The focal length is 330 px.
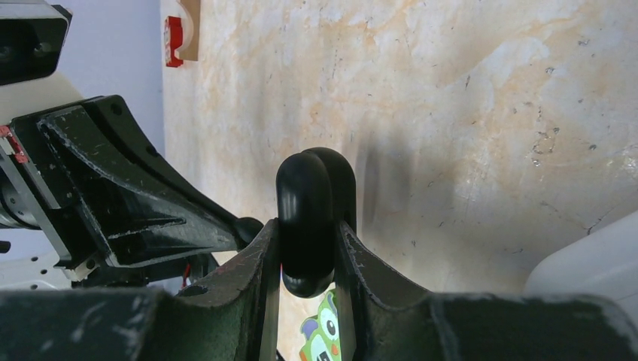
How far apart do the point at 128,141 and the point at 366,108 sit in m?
0.14

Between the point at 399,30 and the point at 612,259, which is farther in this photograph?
the point at 399,30

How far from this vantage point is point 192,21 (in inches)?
16.15

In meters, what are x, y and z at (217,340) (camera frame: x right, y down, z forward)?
(-0.016, 0.025, 0.051)

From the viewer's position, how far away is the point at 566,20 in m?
0.10

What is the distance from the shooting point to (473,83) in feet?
0.39

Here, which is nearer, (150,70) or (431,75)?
(431,75)

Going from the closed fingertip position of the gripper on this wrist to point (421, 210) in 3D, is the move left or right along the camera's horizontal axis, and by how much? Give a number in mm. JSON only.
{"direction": "right", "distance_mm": 49}

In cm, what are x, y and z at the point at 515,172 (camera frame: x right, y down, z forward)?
(6.7, -0.3, 11.0)

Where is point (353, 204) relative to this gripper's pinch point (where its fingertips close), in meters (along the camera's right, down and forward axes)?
(0.020, -0.010, 0.000)

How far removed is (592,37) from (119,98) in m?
0.23

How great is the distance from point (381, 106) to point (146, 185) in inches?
5.53

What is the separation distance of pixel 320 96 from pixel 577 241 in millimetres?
151

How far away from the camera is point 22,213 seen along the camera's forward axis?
0.20 m

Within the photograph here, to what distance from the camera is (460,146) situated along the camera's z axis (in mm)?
126

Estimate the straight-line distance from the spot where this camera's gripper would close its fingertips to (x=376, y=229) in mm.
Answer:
40

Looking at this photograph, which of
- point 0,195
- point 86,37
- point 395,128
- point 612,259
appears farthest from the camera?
point 86,37

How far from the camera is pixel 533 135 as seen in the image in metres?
0.10

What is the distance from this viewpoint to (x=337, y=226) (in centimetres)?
13.4

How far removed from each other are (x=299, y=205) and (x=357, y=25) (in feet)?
0.34

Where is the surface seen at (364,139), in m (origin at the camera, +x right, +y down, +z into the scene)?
(0.024, -0.023, 0.172)

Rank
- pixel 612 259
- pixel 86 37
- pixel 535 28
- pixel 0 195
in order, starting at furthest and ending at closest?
pixel 86 37 → pixel 0 195 → pixel 535 28 → pixel 612 259

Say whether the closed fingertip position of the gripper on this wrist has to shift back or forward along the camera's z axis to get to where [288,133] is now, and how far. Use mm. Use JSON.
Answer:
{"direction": "forward", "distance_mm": 91}

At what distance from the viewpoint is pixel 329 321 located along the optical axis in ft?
0.59

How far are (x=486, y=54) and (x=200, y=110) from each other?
15.65 inches

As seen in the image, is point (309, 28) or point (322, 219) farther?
point (309, 28)

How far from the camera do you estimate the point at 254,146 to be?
0.964 ft
